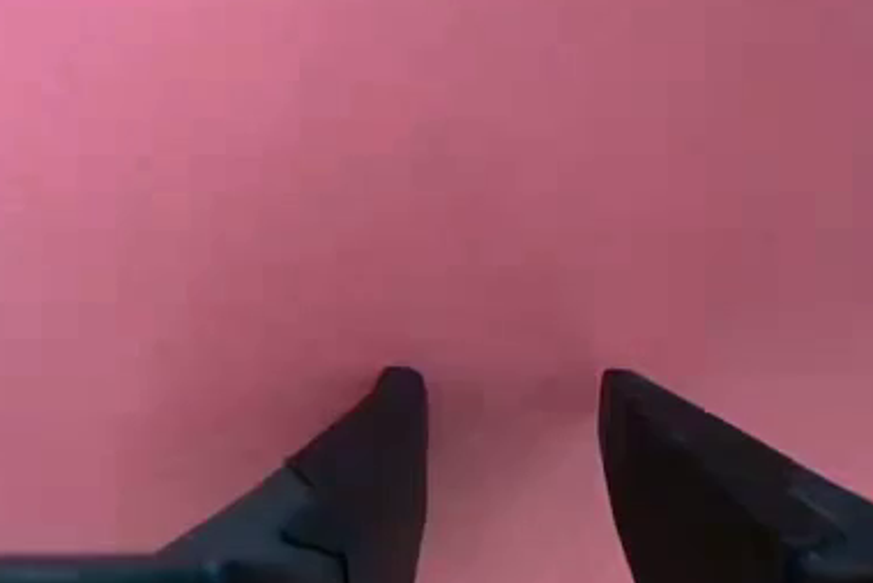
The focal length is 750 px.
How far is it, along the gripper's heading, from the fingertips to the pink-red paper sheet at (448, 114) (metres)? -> 0.008 m
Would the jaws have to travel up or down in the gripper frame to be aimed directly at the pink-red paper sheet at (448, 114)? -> Up
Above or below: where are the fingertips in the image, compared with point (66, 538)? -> Above
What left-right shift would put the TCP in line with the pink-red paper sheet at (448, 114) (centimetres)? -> Left: 1.1 cm
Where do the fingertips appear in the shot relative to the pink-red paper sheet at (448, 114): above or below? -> Below
